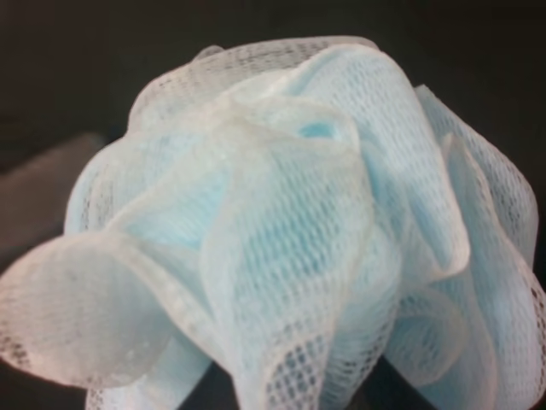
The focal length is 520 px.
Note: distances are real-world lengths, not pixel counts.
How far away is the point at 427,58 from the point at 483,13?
34 millimetres

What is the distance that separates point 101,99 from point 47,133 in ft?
0.148

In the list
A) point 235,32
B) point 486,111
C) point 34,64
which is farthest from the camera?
point 34,64

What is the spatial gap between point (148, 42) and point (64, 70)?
0.063 m

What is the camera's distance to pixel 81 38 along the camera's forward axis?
341 millimetres

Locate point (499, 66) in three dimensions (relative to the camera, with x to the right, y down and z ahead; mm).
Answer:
(116, -72, 270)

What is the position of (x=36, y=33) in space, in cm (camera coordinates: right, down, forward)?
(-15.9, -11.5, 35.0)

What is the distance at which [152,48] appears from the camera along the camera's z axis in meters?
0.328

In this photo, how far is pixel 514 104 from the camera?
0.269 meters

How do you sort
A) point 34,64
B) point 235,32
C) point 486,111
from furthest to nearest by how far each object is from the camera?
point 34,64
point 235,32
point 486,111

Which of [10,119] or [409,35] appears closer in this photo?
[409,35]

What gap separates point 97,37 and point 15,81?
6.8 cm

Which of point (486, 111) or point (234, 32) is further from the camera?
point (234, 32)

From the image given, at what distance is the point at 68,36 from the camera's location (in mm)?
343

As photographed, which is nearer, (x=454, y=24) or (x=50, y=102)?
(x=454, y=24)

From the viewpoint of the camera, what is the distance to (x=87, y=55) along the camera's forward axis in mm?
340

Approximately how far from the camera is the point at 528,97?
0.877 feet

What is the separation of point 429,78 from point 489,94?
32 mm

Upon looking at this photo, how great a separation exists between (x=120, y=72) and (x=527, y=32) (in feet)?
0.777

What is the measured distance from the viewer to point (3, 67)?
35.7 centimetres

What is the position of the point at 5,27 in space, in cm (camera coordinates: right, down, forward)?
(-18.3, -12.1, 35.7)

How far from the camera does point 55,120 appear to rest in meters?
0.346

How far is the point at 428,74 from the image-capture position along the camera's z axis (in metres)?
0.283
